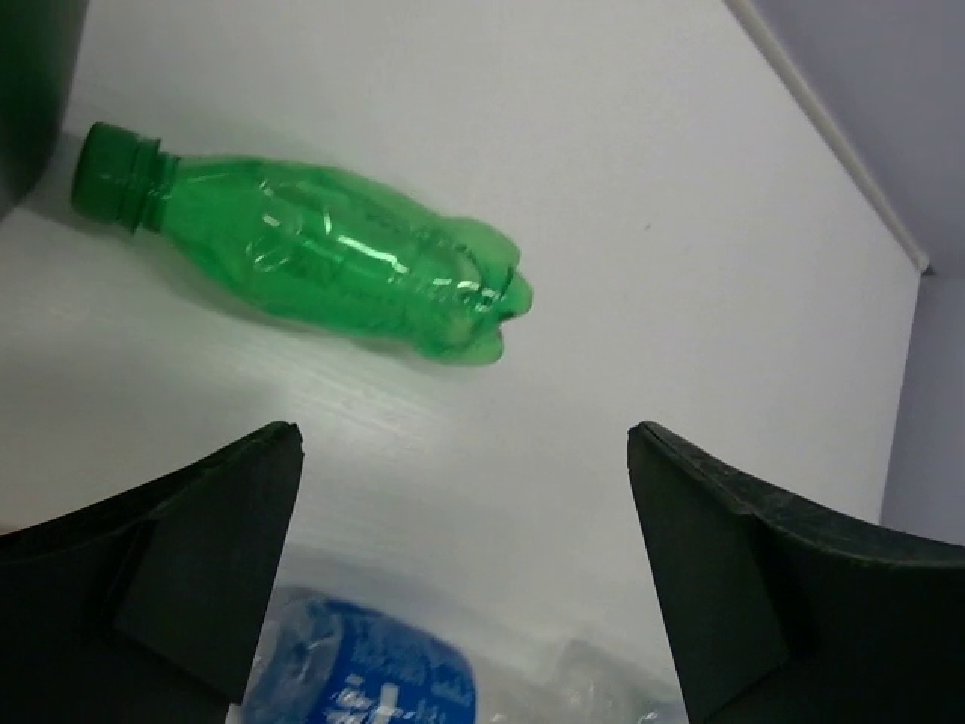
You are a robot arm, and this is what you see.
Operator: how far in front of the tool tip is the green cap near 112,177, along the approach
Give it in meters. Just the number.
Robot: 0.072
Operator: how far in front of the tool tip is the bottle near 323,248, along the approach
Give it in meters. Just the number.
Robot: 0.079
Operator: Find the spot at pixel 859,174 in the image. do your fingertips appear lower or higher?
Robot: lower
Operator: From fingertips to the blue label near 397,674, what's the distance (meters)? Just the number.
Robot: 0.112
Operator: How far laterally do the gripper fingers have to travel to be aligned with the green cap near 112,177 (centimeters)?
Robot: left 10.4
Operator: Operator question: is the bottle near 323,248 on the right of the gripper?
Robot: no
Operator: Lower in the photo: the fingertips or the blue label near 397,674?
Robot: the blue label near 397,674
